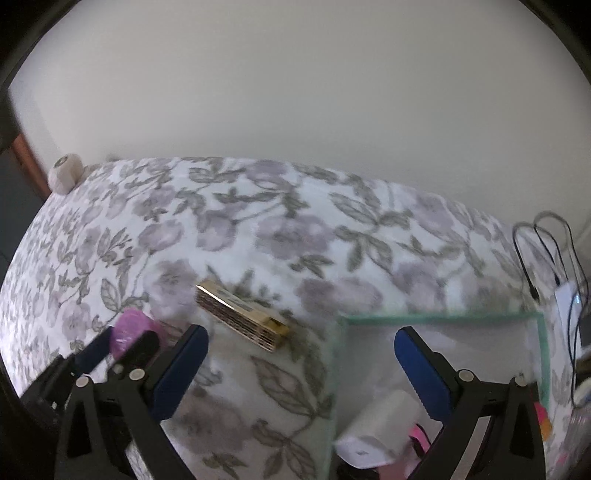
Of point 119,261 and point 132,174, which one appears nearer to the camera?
point 119,261

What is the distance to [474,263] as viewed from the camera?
195 mm

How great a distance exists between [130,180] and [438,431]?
0.522m

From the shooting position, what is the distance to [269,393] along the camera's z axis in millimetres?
146

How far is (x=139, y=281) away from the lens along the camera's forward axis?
0.645 ft

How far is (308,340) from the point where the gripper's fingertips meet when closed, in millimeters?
45

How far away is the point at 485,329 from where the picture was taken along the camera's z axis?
152 millimetres

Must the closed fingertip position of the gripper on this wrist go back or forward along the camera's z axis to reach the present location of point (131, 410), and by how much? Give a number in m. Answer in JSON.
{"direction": "back", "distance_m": 0.086}

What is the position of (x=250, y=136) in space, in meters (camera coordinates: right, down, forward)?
(-0.073, -0.184, 0.297)

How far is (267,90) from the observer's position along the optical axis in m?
0.232

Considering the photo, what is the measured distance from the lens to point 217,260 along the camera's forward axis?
207mm

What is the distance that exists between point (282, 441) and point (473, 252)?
263 mm

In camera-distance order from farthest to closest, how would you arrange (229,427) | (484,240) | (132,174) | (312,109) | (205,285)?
(132,174), (312,109), (484,240), (205,285), (229,427)

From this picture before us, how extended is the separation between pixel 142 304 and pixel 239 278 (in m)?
0.107

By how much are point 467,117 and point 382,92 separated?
113 millimetres

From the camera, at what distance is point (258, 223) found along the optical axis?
9.00 inches

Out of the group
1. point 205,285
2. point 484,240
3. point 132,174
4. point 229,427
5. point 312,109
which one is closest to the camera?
point 229,427

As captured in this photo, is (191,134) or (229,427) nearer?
(229,427)

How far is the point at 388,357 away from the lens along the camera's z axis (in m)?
0.153

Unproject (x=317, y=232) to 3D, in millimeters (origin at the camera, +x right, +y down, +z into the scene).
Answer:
(18, -27, 219)

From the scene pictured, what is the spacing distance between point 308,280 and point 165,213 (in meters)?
0.198

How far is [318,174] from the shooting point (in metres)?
0.266

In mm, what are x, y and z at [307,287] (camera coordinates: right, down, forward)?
(7, 23, 189)

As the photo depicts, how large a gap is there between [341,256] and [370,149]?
0.549 ft

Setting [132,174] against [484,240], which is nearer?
[484,240]

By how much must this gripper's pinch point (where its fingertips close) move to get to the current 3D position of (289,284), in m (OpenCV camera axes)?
(-0.010, -0.016, 0.062)

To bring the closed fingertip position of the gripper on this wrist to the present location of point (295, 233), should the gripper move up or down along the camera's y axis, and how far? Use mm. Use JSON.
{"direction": "up", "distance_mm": 63}
